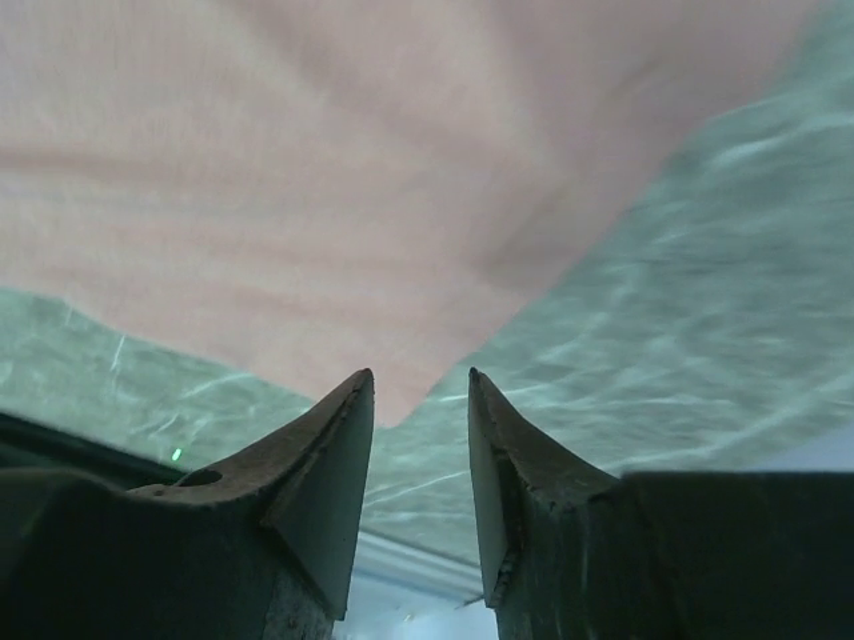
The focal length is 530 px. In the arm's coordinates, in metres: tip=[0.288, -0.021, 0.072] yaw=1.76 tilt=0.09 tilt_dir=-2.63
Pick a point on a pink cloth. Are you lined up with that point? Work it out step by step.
Pink cloth: pixel (298, 192)
Where the gripper would land: (428, 251)
Offset right in the picture ≈ -0.043 m
Offset up in the picture ≈ 0.025 m
Picture right, in the arm's axes = (cos(yaw), sin(yaw)) = (cos(1.76), sin(1.76)) = (-0.188, 0.982)
Picture up, in the arm's axes = (-sin(yaw), cos(yaw)) = (-0.982, -0.188)
Move = offset right × picture right + offset up × picture up = -0.043 × (-0.188, 0.982) + 0.025 × (-0.982, -0.188) = (-0.016, -0.047) m
Goal = tip + move = (0.288, -0.021) + (-0.016, -0.047) = (0.272, -0.068) m
Length of the move = √((-0.016)² + (-0.047)²) = 0.050 m
Lined up (within 0.02 m)? 0.050 ≥ 0.02, so no
